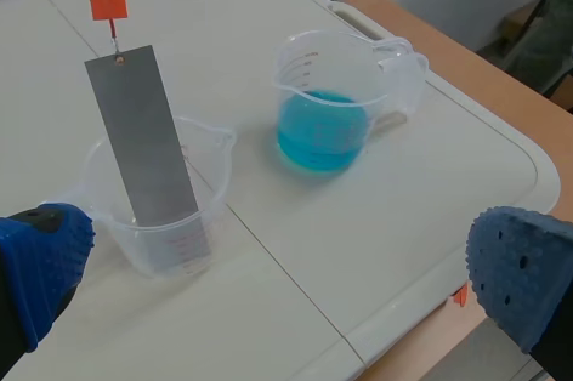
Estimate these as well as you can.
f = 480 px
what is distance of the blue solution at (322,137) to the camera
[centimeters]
37.4 centimeters.
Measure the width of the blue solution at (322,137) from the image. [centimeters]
7.2 centimeters.
